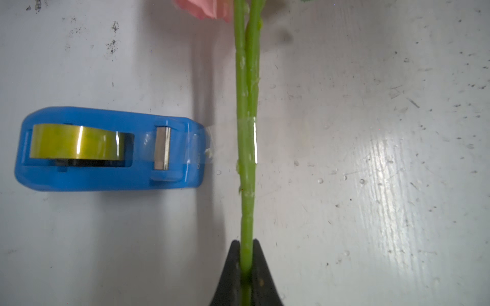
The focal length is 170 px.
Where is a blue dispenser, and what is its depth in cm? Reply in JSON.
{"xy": [105, 148], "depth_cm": 11.0}
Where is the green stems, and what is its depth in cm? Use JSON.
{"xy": [246, 185], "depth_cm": 7.3}
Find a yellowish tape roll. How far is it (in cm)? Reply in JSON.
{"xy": [77, 143], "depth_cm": 10.0}
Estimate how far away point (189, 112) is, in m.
0.154
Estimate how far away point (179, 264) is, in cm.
14.0
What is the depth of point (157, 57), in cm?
16.5
